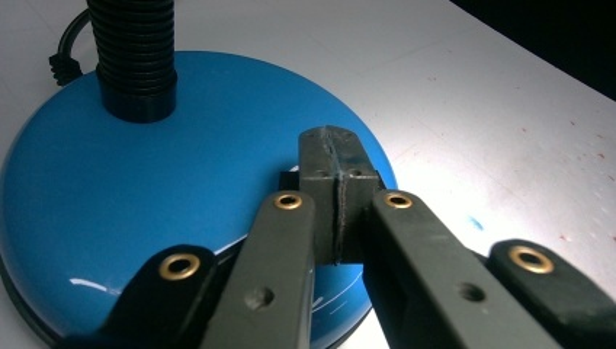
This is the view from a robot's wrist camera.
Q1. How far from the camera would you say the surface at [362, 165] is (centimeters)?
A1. 8.3 centimeters.

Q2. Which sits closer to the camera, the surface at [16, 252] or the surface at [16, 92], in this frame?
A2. The surface at [16, 252].

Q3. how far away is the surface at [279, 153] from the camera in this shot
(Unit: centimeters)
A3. 12.2 centimeters.

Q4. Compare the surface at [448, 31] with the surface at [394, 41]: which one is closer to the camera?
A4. The surface at [394, 41].

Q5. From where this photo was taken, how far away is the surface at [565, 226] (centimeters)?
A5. 17.9 centimeters.

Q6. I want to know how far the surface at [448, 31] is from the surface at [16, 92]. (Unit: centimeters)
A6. 35.1 centimeters.

